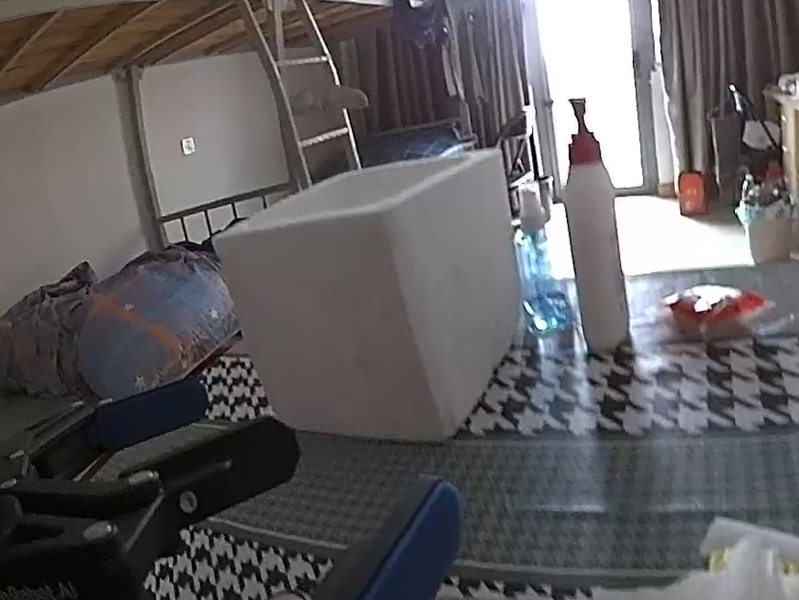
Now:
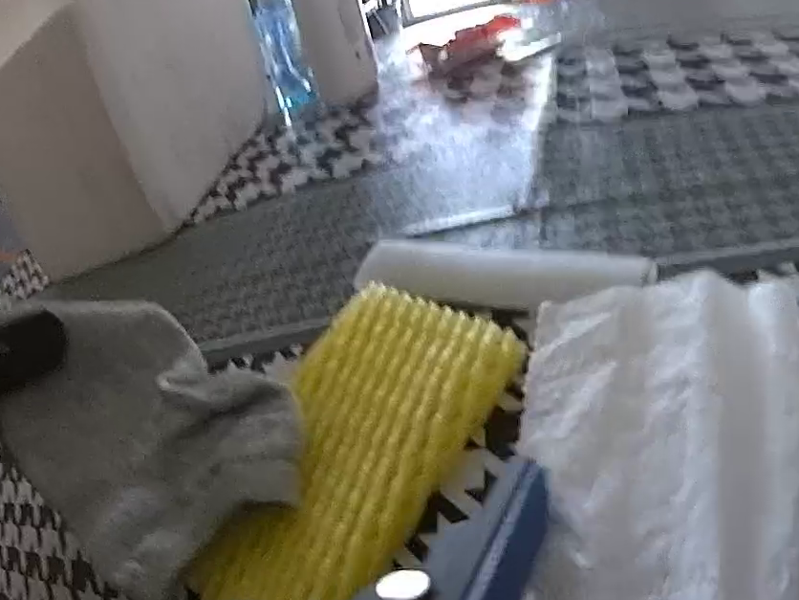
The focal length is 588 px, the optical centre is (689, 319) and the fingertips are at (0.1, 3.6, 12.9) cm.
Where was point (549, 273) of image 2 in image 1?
out of view
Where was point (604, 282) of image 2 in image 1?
out of view
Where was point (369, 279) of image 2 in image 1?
[716, 549]
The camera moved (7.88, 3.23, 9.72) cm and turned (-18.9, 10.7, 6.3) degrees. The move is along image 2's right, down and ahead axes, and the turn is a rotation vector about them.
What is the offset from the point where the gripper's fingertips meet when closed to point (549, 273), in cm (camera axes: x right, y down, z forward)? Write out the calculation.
Same point in image 1: out of view, so can't triangulate
Depth by eye ≈ 17.4 cm
Right of the camera ≈ -4.3 cm
Down from the camera ≈ -1.4 cm
Offset = (right, down, depth) − fingertips = (-4.3, -1.4, 17.4) − (0.1, 3.6, 12.9) = (-4.4, -5.0, 4.5) cm
Between the fingers? no
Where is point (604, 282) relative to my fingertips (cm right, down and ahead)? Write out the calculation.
Same point in image 1: out of view, so can't triangulate
Depth by eye ≈ 16.9 cm
Right of the camera = (x − centre x) × depth / focal length = (604 − 689) × 16.9 / 588 = -2.4 cm
Down from the camera = (y − centre y) × depth / focal length = (282 − 319) × 16.9 / 588 = -1.1 cm
Offset = (right, down, depth) − fingertips = (-2.4, -1.1, 16.9) − (0.1, 3.6, 12.9) = (-2.5, -4.7, 4.0) cm
Between the fingers? no
